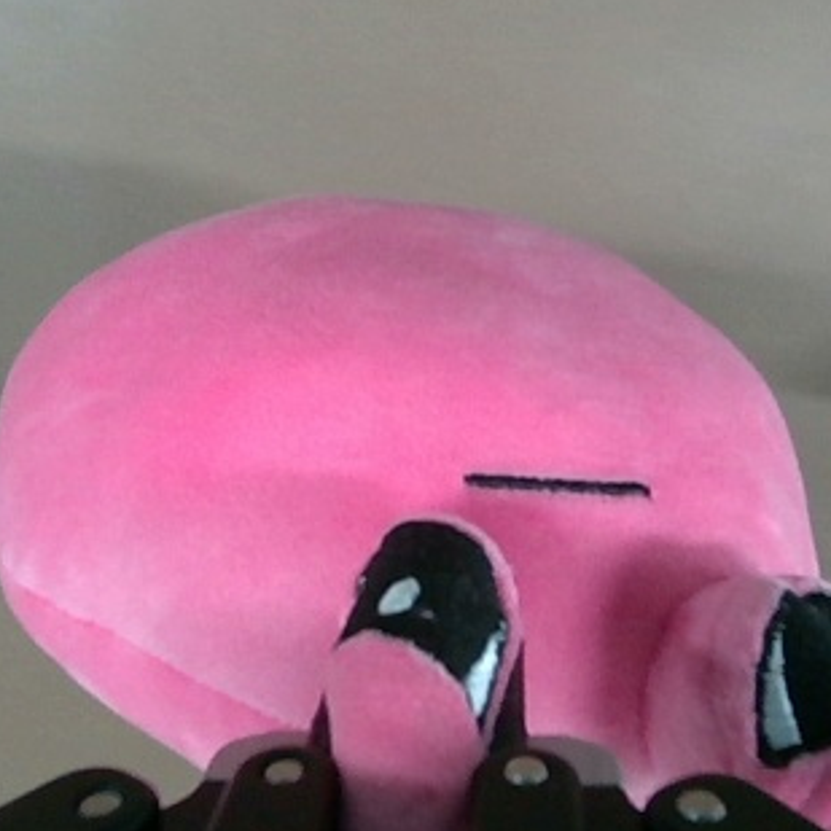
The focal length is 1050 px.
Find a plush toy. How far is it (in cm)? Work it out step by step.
Location: (340, 455)
Opposite edges: (28, 627), (807, 528)
Apparent size = sqrt((807 - 28)**2 + (627 - 528)**2) = 785 px
Real size ~ 15.1 cm
Distance = focal length * real size / apparent size = 1050 * 15.1 / 785 = 20.2 cm
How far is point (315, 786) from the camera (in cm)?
11.6
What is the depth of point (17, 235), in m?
0.43
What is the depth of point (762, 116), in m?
0.46
